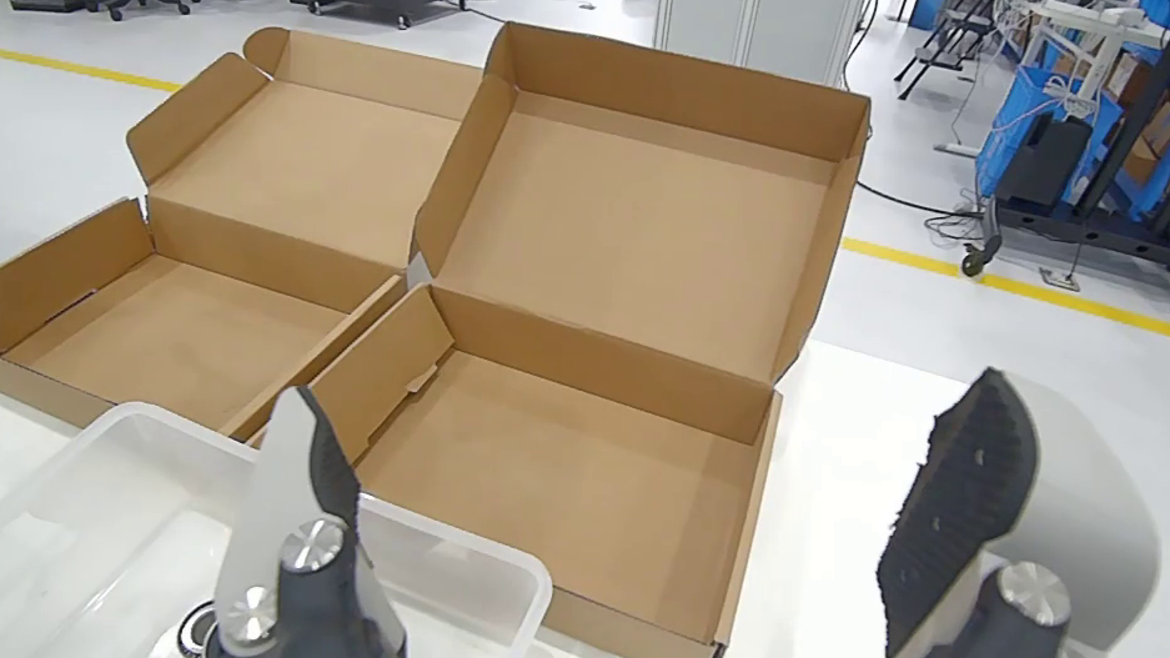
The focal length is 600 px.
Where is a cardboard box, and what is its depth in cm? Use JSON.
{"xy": [287, 167], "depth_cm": 59.0}
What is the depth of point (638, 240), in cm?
49.7
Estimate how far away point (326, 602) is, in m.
0.08
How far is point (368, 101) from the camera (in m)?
0.64
